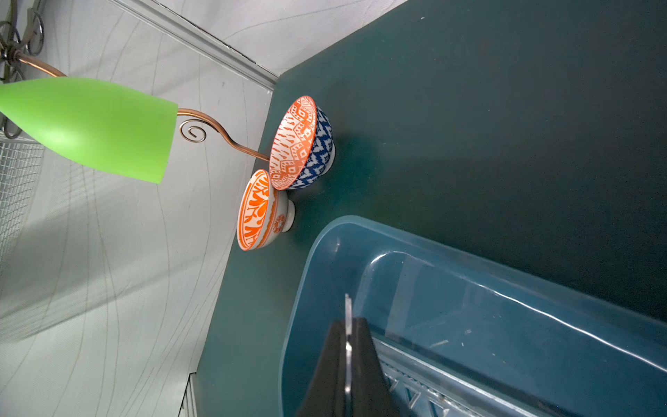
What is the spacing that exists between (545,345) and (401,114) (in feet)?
0.686

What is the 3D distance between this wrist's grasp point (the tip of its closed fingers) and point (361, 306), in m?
0.137

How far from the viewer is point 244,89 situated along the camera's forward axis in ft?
1.771

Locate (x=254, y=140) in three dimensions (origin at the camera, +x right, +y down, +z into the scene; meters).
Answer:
(-0.207, -0.146, 0.572)

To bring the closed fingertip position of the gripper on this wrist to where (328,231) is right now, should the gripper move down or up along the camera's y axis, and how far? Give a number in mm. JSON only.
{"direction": "up", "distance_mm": 31}

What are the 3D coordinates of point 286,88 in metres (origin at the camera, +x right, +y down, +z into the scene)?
(-0.120, -0.245, 0.532)

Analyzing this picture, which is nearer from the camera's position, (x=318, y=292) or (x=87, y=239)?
(x=318, y=292)

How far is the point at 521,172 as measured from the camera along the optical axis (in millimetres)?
158

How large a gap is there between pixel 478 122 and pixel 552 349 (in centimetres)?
14.8

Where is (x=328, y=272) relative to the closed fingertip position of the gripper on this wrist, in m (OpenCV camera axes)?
(-0.009, 0.003, 0.100)

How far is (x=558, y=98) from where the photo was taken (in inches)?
5.99

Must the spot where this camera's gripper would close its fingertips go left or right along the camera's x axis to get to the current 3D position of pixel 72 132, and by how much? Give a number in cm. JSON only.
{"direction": "left", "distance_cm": 21.5}

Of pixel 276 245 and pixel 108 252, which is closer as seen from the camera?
pixel 276 245

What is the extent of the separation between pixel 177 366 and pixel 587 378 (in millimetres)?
722

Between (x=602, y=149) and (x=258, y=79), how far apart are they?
0.584 meters

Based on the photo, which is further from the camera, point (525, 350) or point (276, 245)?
point (276, 245)

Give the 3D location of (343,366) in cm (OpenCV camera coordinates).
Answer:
(0.1, 4.6, 7.1)

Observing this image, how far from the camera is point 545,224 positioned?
0.142 meters

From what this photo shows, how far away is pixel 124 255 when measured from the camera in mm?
466

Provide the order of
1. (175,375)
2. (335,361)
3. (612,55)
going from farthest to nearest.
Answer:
(175,375) > (612,55) > (335,361)

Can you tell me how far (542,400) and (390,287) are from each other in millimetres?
110

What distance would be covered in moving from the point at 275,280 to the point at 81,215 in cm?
38.4

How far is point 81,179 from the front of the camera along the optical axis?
0.416 meters

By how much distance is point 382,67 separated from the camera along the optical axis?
29.3 centimetres

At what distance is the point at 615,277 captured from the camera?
0.117m

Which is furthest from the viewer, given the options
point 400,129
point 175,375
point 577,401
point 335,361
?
point 175,375

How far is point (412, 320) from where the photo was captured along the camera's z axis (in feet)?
0.624
